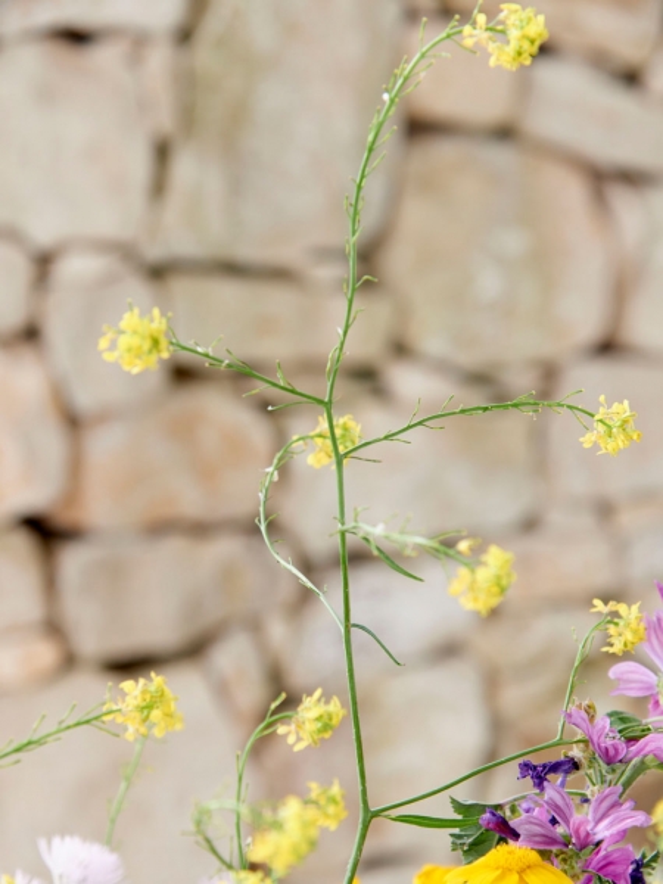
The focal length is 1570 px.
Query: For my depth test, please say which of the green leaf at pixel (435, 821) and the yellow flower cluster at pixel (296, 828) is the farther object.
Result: green leaf
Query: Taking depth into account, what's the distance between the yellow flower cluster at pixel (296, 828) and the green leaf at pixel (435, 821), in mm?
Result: 103
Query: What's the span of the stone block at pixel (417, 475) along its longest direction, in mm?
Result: 289
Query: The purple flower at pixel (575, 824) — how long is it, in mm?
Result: 46
